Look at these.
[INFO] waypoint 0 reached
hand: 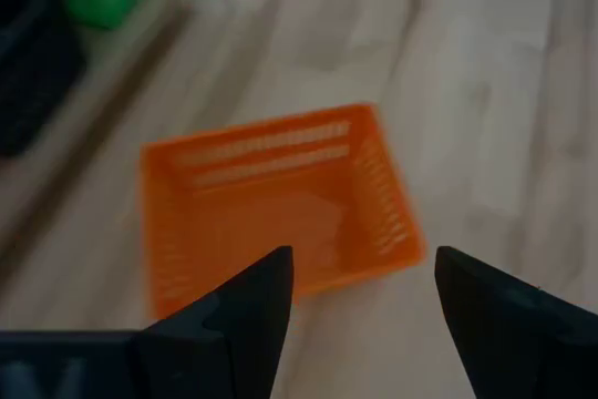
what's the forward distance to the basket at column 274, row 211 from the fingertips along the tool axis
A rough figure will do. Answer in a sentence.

Counting only the direction the gripper points, the basket at column 274, row 211 is ahead of the jaw tips by 6 inches.

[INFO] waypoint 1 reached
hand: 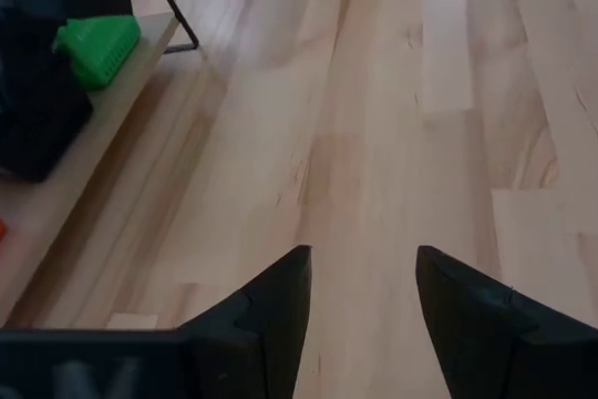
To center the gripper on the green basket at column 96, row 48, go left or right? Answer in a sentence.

From the hand's current position, the green basket at column 96, row 48 is to the left.

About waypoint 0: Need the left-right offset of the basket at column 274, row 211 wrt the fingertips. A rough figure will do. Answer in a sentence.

The horizontal offset in the image from the tool tip to the basket at column 274, row 211 is 2 inches left.

